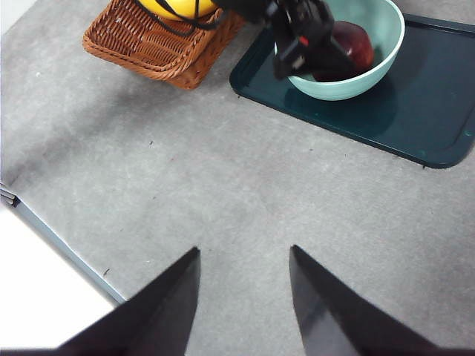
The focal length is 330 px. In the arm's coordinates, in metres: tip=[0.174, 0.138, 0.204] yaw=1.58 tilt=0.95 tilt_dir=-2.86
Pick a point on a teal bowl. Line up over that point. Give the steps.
Teal bowl: pixel (378, 16)
Going straight down, the gripper lands at: (321, 321)
Error right in the image ≈ 0.095 m
Error up in the image ≈ 0.270 m
Image right, in the arm's axes = (cos(yaw), sin(yaw)) = (cos(1.58), sin(1.58)) = (-0.009, 1.000)
Image up, in the arm's axes = (-sin(yaw), cos(yaw)) = (-1.000, -0.009)
Move = error right × image right + error up × image up = 0.095 × (-0.009, 1.000) + 0.270 × (-1.000, -0.009) = (-0.271, 0.093) m
Target = tip + move = (0.174, 0.138) + (-0.271, 0.093) = (-0.097, 0.231) m
Length of the move = √((-0.271)² + 0.093²) = 0.287 m
Lined up to begin with (within 0.02 m)? 0.287 ≥ 0.02, so no
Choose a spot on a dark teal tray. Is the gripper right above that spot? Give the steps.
Dark teal tray: pixel (416, 115)
Going straight down, the gripper lands at: (321, 321)
Error right in the image ≈ 0.112 m
Error up in the image ≈ 0.178 m
Image right, in the arm's axes = (cos(yaw), sin(yaw)) = (cos(1.58), sin(1.58)) = (-0.009, 1.000)
Image up, in the arm's axes = (-sin(yaw), cos(yaw)) = (-1.000, -0.009)
Move = error right × image right + error up × image up = 0.112 × (-0.009, 1.000) + 0.178 × (-1.000, -0.009) = (-0.179, 0.110) m
Target = tip + move = (0.174, 0.138) + (-0.179, 0.110) = (-0.005, 0.248) m
Length of the move = √((-0.179)² + 0.110²) = 0.210 m
Lined up (within 0.02 m)? 0.210 ≥ 0.02, so no
